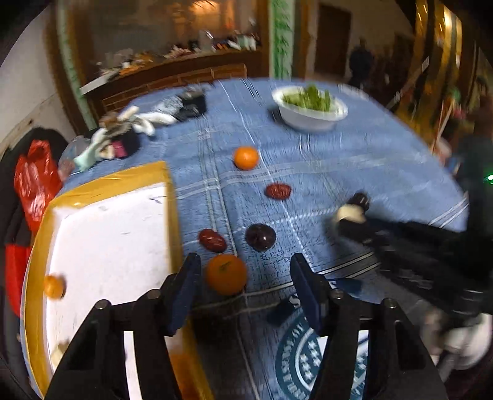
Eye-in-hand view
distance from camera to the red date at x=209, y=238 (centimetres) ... 18.3
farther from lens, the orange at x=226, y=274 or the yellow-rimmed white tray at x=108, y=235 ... yellow-rimmed white tray
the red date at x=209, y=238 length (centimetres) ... 3.1
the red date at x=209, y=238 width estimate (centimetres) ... 1.9
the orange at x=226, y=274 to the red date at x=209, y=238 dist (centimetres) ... 4.8
